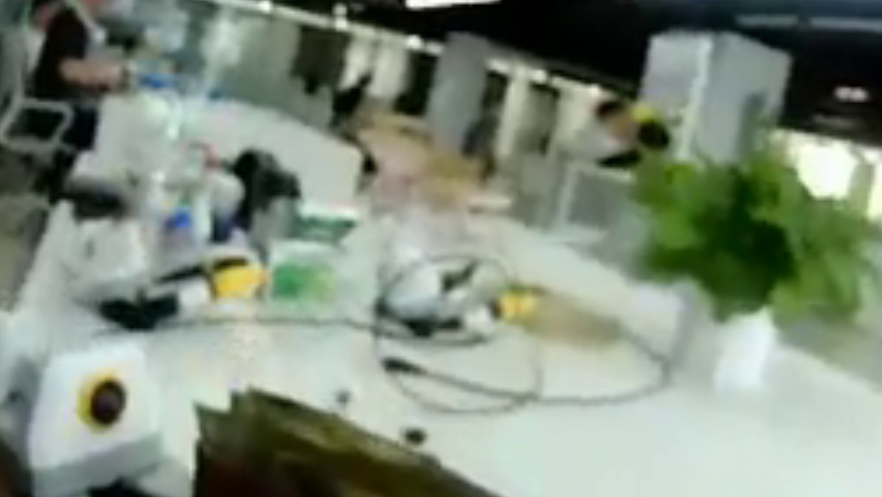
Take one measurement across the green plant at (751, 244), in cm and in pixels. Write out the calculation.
Actual span ≈ 20.7 cm
Edge pixels: (750, 314), (754, 153)
Apparent span = √((754 − 750)² + (314 − 153)²) = 161 px
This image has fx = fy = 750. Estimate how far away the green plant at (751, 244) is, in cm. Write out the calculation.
Depth = focal length × actual span ÷ apparent span = 750 × 20.7 ÷ 161 = 96.4 cm
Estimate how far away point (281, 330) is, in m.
0.799
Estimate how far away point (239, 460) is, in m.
0.221
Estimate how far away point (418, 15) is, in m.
5.314
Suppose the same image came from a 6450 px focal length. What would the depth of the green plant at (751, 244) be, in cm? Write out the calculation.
Depth = focal length × actual span ÷ apparent span = 6450 × 20.7 ÷ 161 = 829.3 cm
